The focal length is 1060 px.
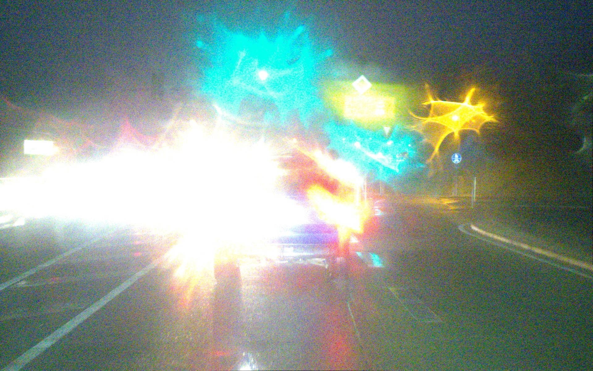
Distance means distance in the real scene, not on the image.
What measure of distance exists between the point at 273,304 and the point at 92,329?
11.1 ft

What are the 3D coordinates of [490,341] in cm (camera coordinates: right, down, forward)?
(177, 142, 952)

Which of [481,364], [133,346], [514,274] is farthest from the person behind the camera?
[514,274]

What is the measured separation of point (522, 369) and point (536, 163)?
61521 millimetres

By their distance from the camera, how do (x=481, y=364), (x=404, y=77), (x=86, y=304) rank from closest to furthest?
(x=481, y=364)
(x=86, y=304)
(x=404, y=77)

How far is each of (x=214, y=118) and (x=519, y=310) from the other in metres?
4.30

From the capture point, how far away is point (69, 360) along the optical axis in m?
8.30

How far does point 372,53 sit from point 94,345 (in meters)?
35.5

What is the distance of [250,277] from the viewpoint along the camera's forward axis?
12994 mm

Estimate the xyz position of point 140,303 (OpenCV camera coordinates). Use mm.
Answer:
(-1733, 1351, 11880)

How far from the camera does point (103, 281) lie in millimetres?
13912

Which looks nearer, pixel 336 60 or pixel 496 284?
pixel 496 284

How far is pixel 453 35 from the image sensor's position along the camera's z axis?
1699 inches

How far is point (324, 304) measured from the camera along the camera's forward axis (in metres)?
12.8

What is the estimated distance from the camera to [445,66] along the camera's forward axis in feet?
142

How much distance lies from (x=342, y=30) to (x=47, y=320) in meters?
34.3

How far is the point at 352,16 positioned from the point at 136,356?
3585 cm

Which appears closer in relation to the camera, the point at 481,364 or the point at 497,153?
the point at 481,364

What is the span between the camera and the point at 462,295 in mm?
13051

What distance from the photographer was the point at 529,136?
243 feet

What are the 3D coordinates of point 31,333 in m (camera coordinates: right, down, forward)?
(-2.40, 1.37, 9.63)

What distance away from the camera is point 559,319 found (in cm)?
1104

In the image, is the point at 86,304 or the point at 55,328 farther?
the point at 86,304
